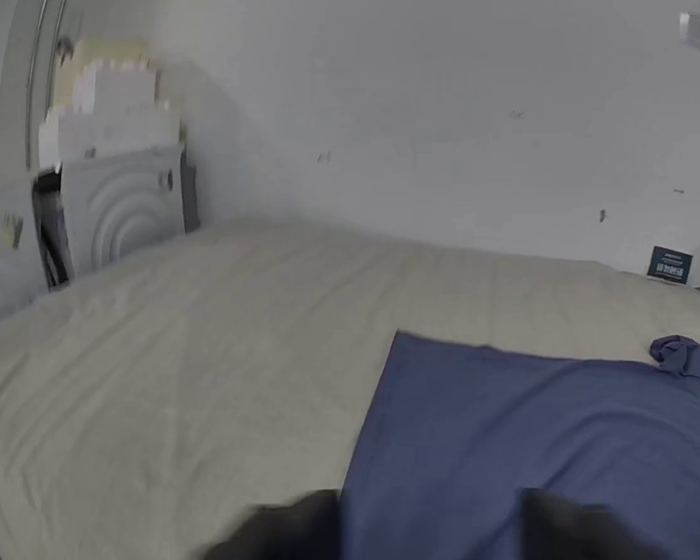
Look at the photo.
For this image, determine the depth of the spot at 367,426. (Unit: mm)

352 millimetres

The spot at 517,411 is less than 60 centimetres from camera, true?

yes

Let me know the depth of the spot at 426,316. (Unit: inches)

23.4 inches

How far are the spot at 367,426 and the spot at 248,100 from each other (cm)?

134.7 centimetres

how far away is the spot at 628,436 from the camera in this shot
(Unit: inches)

11.7 inches

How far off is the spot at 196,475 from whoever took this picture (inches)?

11.5 inches

